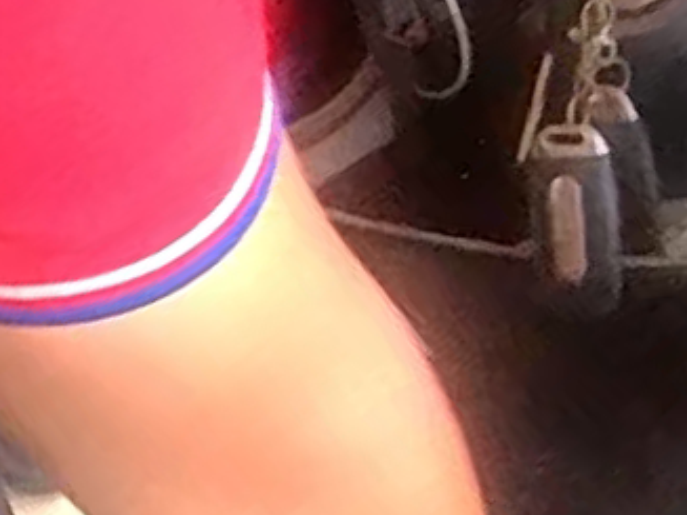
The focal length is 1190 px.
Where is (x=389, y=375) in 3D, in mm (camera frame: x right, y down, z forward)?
(12, 28, 292)

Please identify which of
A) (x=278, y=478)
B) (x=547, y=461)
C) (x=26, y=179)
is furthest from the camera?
(x=547, y=461)

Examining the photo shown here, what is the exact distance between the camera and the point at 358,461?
28.6cm

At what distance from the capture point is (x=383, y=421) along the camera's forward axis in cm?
28.9

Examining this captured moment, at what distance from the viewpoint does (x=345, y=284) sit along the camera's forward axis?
0.935 ft

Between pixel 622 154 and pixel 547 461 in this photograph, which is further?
pixel 547 461

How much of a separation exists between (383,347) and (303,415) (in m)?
0.03

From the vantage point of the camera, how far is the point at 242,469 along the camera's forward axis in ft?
0.91

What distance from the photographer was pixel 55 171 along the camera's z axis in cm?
21.3

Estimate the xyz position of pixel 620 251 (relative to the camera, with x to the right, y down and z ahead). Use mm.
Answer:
(94, -2, 398)

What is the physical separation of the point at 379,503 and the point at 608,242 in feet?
0.49

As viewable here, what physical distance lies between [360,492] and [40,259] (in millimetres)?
105

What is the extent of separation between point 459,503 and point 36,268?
0.443 feet

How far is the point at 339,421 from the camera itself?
28.4 centimetres

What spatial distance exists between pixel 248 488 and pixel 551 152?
17.3cm

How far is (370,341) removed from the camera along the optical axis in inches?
11.35

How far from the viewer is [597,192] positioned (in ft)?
1.29

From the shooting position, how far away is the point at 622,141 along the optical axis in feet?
1.27

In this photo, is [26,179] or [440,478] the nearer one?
[26,179]

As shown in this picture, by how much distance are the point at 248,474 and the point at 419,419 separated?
0.148ft

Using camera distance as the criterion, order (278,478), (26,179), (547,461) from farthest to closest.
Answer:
(547,461)
(278,478)
(26,179)

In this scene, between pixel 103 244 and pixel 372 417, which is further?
pixel 372 417

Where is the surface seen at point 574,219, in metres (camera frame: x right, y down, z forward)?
(0.078, -0.013, 0.397)
